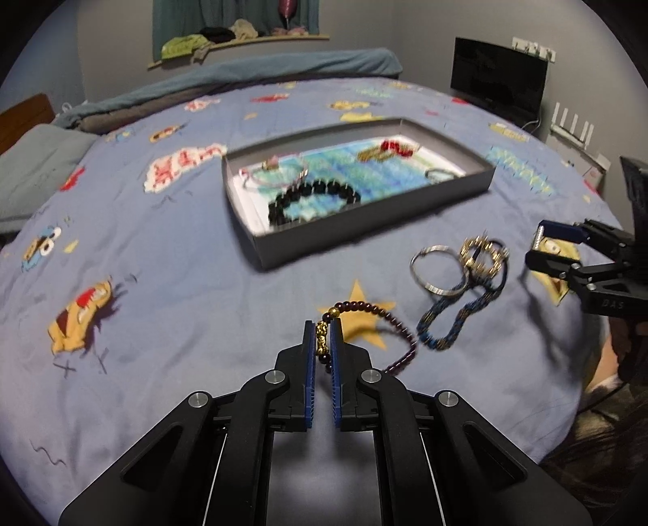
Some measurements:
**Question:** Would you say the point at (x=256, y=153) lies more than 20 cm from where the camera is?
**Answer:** yes

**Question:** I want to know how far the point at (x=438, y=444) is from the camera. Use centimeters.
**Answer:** 5.3

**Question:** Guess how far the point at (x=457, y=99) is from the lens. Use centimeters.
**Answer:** 72.3

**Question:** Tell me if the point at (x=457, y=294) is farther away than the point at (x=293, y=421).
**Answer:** yes

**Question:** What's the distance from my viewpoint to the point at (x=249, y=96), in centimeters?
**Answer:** 71.1

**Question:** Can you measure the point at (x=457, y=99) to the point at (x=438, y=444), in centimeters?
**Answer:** 110.4

